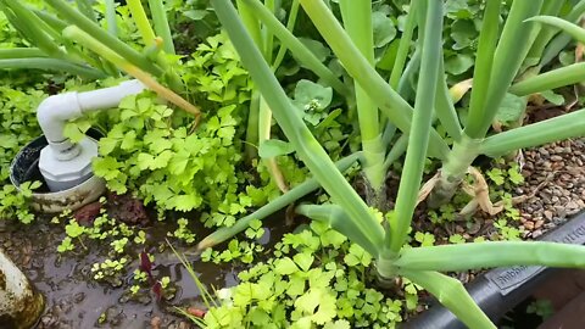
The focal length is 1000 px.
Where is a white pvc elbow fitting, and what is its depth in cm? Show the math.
Position in the image: (60, 148)
Endpoints: (46, 183), (123, 82)
Apparent size = sqrt((123 - 46)^2 + (183 - 82)^2) = 127 px
True size: about 15.4 cm
Depth = focal length * true size / apparent size = 1000 * 15.4 / 127 = 121.3 cm
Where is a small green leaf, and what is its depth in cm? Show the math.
Position in the image: (511, 109)
Endpoints: (497, 121), (522, 98)
Apparent size = sqrt((522 - 497)^2 + (121 - 98)^2) = 34 px
True size: about 3.7 cm
Depth = focal length * true size / apparent size = 1000 * 3.7 / 34 = 108.8 cm
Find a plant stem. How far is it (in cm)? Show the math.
Position in the image: (272, 206)
Endpoints: (196, 250), (360, 155)
Apparent size = sqrt((360 - 196)^2 + (250 - 155)^2) = 190 px
True size: about 21.2 cm
Depth = focal length * true size / apparent size = 1000 * 21.2 / 190 = 111.6 cm
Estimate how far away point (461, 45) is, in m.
1.16
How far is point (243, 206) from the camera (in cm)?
116.1
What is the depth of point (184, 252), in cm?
119.2
